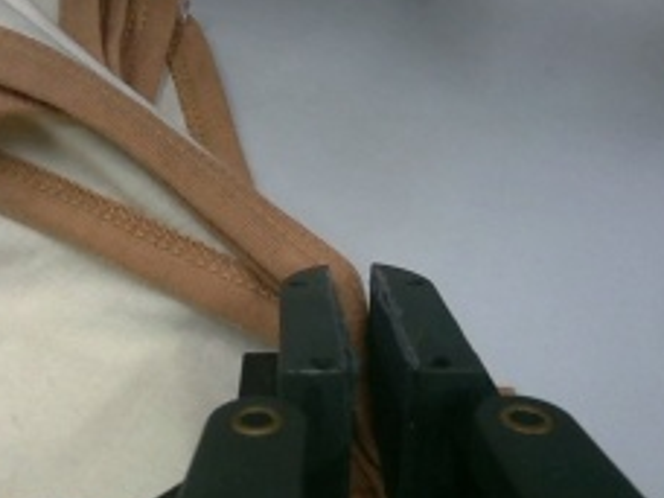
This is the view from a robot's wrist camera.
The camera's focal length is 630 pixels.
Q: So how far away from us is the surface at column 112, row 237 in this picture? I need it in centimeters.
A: 11.0 centimeters
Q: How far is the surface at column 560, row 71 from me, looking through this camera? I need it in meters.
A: 0.191 meters
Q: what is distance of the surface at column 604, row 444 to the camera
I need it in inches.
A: 5.4 inches
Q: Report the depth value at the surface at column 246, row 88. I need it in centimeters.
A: 16.1 centimeters
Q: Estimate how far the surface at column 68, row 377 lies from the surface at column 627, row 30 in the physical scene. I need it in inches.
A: 7.7 inches
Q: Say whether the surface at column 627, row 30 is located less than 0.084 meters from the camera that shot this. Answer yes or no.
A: no
